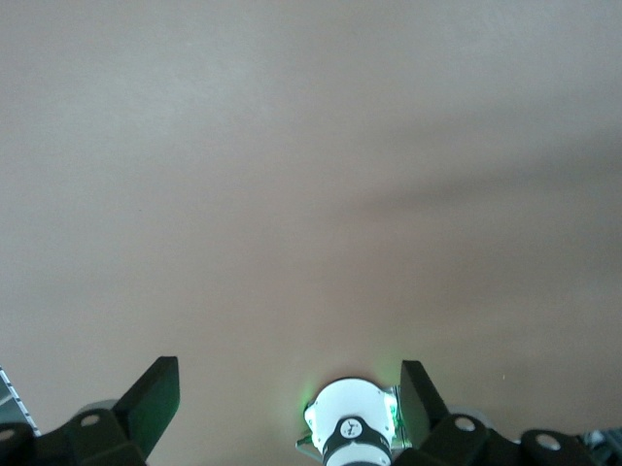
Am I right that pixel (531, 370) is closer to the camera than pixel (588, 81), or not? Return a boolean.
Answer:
False
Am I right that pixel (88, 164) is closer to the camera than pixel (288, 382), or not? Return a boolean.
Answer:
True
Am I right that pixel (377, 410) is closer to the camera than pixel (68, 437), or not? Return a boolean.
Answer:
False
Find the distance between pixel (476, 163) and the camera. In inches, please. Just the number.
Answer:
24.1
